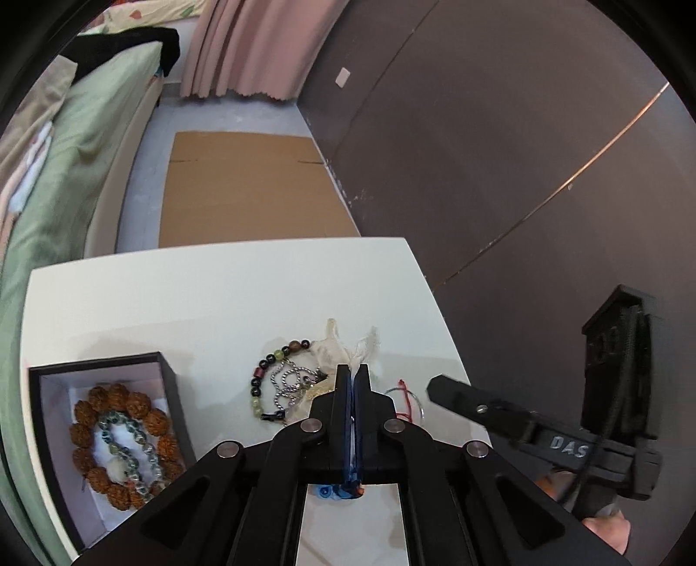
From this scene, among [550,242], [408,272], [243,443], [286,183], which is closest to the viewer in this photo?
[243,443]

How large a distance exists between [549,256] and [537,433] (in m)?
0.508

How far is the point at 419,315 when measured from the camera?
0.288 meters

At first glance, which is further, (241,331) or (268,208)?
(268,208)

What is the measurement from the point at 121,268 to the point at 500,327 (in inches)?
27.29

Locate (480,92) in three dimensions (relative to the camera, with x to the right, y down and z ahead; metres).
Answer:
(0.335, -0.539, 0.467)

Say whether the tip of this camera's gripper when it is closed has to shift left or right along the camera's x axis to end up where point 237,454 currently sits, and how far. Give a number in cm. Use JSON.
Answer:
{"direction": "left", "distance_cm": 3.2}

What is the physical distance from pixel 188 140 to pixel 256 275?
1.076 metres

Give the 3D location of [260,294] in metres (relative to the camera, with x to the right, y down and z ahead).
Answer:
(-0.077, -0.007, 0.221)

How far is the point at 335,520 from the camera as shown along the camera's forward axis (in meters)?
0.158

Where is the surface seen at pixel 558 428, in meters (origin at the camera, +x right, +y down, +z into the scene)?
(0.097, 0.059, 0.086)

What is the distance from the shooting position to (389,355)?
249 mm

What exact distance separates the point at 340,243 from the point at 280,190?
762 millimetres

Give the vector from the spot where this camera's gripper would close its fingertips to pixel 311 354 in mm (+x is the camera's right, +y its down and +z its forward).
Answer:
(-32, 8, 87)

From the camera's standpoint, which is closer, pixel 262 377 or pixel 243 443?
pixel 243 443

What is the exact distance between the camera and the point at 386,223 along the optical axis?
858 millimetres

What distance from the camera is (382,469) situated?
0.213 feet

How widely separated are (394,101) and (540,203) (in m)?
0.600

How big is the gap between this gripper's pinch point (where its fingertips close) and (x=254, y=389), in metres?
0.091

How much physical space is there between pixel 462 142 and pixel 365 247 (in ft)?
1.703

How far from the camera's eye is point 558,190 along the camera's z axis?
0.394m

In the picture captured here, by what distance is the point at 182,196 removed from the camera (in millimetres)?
715

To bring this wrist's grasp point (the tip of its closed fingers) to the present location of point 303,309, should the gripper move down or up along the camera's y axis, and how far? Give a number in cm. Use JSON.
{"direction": "up", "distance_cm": 2.9}

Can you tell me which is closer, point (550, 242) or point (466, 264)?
point (550, 242)

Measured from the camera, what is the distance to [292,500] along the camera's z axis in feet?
0.159

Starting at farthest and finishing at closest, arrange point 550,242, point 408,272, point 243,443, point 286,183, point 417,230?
point 286,183
point 417,230
point 550,242
point 408,272
point 243,443

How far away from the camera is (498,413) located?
0.117 m
